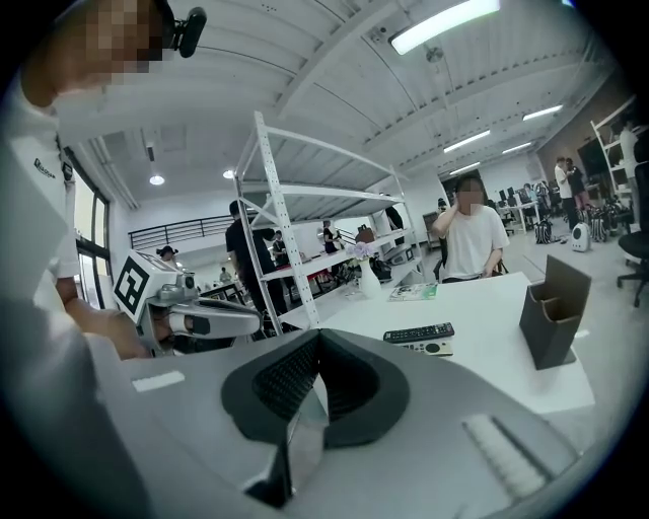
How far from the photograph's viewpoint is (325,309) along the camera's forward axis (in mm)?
1082

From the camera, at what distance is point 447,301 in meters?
0.47

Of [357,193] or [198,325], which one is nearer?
[198,325]

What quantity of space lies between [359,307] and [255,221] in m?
0.91

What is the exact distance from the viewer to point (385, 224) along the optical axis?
2.38 m

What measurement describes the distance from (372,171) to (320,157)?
846 millimetres

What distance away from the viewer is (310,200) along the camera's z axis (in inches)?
41.16

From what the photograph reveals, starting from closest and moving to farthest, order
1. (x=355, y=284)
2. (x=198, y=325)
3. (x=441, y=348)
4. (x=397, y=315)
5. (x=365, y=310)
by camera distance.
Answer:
(x=198, y=325), (x=441, y=348), (x=397, y=315), (x=365, y=310), (x=355, y=284)

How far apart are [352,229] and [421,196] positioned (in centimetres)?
280.0

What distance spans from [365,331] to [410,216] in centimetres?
204.4

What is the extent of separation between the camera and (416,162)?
3622 millimetres

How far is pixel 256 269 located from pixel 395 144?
3.76 m

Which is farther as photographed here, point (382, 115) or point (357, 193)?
point (382, 115)

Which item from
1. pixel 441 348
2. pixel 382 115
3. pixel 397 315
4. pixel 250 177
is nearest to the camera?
pixel 441 348

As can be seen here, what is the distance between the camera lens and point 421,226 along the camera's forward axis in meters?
4.78

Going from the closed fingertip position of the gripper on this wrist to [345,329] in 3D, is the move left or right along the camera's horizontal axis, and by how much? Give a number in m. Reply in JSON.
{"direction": "right", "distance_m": 0.096}

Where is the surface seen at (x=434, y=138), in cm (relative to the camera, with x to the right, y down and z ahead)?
(265.3, -272.7, 263.6)

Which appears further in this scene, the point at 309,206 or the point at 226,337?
the point at 309,206

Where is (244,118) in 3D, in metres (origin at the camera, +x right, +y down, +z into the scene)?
(-1.000, -1.751, 1.471)

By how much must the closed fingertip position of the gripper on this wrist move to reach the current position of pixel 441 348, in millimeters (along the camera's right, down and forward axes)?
(303, 183, 182)

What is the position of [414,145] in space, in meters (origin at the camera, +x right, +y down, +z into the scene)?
(2.212, -2.604, 2.922)

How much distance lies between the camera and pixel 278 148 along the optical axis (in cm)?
93.7

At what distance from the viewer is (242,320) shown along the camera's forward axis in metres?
0.15

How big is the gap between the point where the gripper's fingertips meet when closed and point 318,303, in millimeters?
1202

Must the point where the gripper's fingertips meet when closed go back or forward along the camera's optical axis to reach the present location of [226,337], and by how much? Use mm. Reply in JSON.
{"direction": "forward", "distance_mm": 37}

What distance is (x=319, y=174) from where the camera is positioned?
1524mm

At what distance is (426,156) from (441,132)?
3.308 feet
